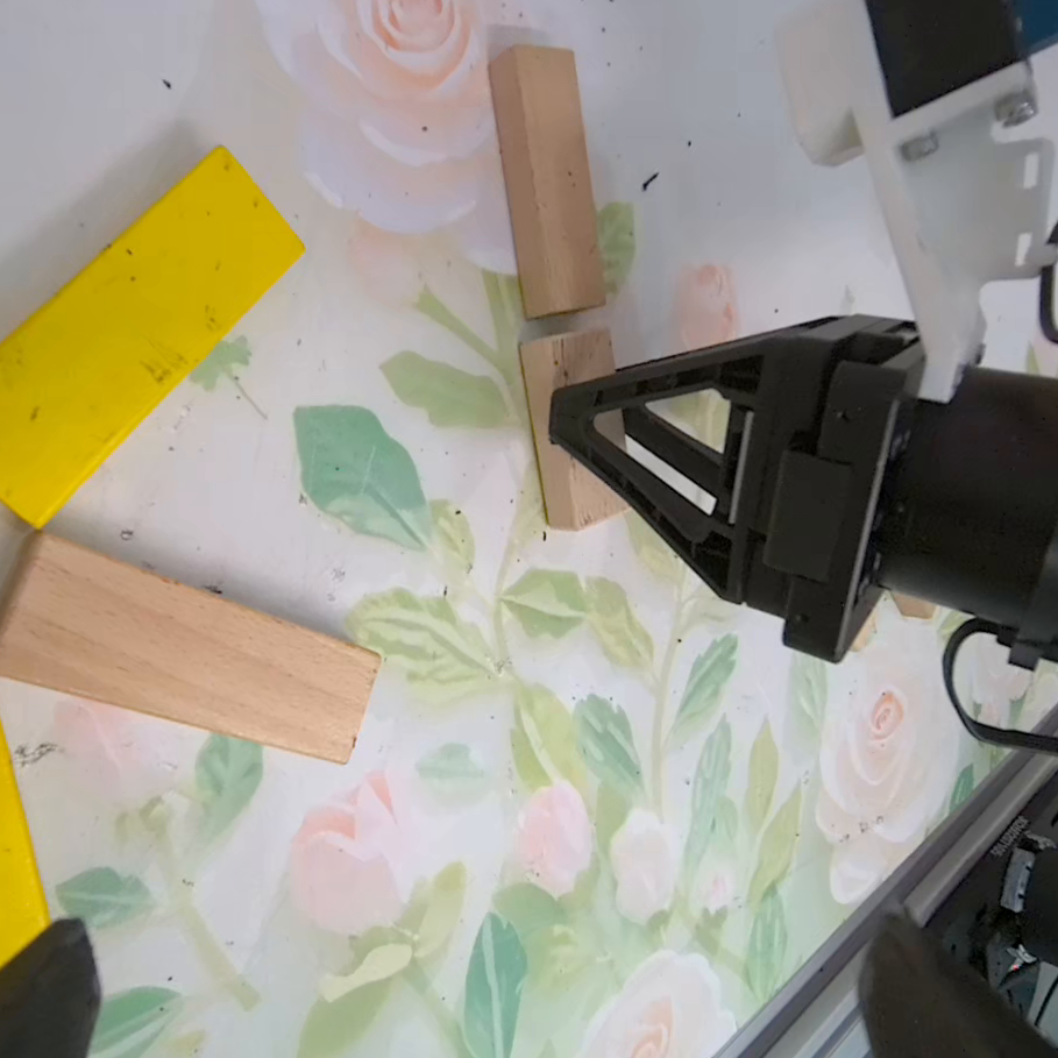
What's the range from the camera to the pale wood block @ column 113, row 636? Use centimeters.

roughly 17.6 cm

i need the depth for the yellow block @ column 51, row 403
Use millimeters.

roughly 167 mm

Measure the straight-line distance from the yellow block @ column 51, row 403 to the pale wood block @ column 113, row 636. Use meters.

roughly 0.049 m

